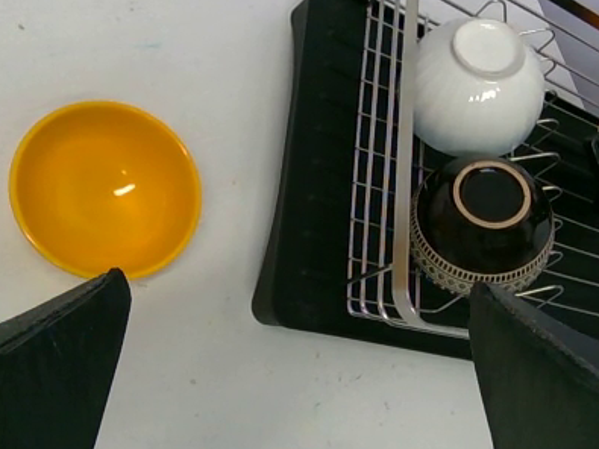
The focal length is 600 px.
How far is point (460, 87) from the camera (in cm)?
43.3
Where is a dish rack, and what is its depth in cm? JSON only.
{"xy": [408, 5], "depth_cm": 41.0}
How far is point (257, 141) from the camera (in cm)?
48.1
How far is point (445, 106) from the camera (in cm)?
44.2
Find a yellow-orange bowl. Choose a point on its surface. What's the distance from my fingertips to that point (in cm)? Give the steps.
Where the fingertips would meet: at (297, 291), depth ≈ 14.9 cm
Yellow-orange bowl: at (105, 187), depth ≈ 38.7 cm
Forward = object depth - fingertip depth = 38.7 - 14.9 = 23.8 cm
Right of the fingertips ≈ -13.5 cm
Down from the fingertips ≈ -4.0 cm
Straight-line distance = sqrt(forward^2 + right^2 + down^2) = sqrt(23.8^2 + (-13.5)^2 + (-4.0)^2) = 27.7 cm
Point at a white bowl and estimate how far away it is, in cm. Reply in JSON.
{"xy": [479, 76], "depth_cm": 42.9}
